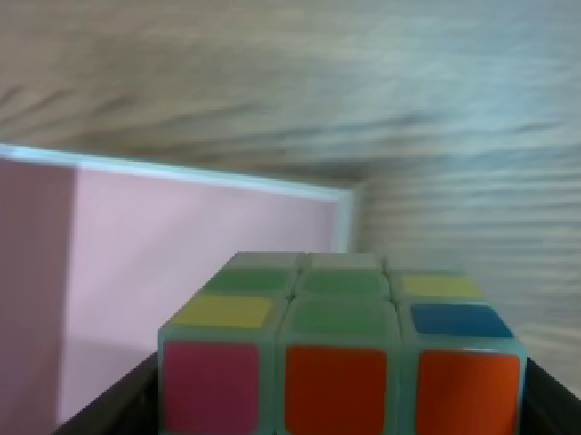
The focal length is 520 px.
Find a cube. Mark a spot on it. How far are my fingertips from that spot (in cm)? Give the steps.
Where the fingertips would meet: at (331, 382), depth ≈ 9.5 cm
Cube: at (340, 339), depth ≈ 7.8 cm
Forward = object depth - fingertip depth = 7.8 - 9.5 = -1.7 cm
Right of the fingertips ≈ 0.1 cm
Down from the fingertips ≈ -1.3 cm
Distance = √(forward² + right² + down²) = √((-1.7)² + 0.1² + (-1.3)²) = 2.1 cm
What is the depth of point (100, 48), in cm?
33.3
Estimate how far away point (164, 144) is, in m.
0.330
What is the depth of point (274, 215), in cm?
32.2
